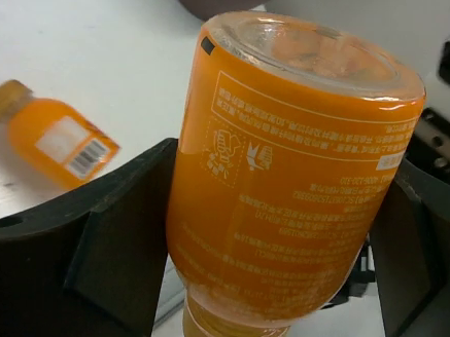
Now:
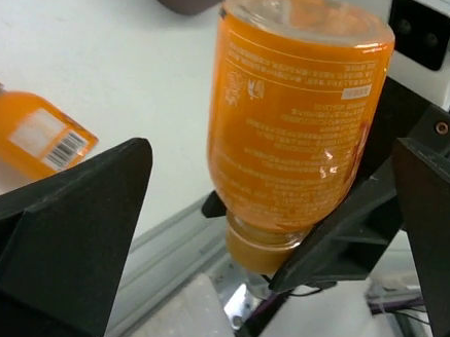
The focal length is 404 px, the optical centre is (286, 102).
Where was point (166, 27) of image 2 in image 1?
[192, 35]
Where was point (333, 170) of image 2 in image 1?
moved
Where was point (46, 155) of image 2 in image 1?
[69, 162]
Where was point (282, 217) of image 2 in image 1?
moved
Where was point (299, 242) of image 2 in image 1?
moved
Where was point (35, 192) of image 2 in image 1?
on the gripper
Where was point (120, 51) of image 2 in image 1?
[147, 59]
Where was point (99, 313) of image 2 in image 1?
on the gripper
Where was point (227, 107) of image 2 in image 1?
moved
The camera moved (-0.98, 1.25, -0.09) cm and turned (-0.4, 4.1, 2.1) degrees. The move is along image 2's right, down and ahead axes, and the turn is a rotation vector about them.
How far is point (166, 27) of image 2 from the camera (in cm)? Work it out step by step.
In image 1: (192, 35)
Lens distortion: small
Corrected for the turn = (192, 35) rotated by (0.4, -4.1, -2.1) degrees = (158, 35)
Disparity in x = 158 − 166 = -8 px, too small to triangulate
Depth by eye ≈ 61.0 cm
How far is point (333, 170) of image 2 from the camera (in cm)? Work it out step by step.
In image 1: it moved, so can't triangulate
Depth by eye ≈ 14.4 cm
